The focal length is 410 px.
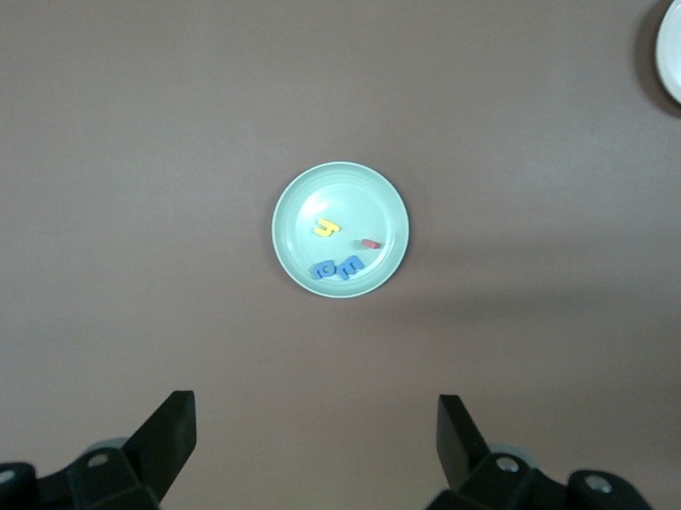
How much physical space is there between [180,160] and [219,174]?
0.062 meters

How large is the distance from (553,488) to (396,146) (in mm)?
559

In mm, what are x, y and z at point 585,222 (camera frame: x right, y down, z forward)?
(370, -56, 626)

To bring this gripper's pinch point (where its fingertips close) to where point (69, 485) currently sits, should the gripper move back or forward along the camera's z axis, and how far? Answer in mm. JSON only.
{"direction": "back", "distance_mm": 66}

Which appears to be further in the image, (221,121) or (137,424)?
(137,424)

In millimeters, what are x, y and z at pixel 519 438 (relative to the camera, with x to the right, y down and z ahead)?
(288, 293, 670)

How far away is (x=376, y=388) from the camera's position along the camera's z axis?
2.168 ft

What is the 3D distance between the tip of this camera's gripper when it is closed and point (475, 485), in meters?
0.080

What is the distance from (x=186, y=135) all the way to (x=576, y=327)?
67.0 cm

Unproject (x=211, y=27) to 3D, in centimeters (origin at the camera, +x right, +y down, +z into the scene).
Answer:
(-19.3, -33.8, 59.4)

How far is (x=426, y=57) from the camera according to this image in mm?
598

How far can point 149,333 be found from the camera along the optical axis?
0.650 m

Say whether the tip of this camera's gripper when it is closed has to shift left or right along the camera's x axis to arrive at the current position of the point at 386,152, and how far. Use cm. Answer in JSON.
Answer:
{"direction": "right", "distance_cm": 7.4}

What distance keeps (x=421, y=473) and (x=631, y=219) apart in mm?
522

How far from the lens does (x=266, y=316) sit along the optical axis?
0.646 metres

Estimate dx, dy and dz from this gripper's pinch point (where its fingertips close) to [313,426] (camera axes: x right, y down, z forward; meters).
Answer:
(-0.039, 0.210, 0.505)

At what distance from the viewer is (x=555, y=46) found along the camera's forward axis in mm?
595

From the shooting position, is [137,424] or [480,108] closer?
[480,108]

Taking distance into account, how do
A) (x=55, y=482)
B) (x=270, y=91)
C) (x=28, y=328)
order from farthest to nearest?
(x=28, y=328) > (x=270, y=91) > (x=55, y=482)

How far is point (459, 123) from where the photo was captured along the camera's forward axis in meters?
0.609

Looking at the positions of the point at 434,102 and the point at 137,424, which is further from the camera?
the point at 137,424

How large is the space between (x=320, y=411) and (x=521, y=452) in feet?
1.108

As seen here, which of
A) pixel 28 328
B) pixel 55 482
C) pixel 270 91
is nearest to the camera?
pixel 55 482

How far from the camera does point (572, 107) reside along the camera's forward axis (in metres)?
0.606

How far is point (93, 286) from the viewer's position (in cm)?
64.1

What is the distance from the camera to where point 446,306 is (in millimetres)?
644

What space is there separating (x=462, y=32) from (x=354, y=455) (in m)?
0.675
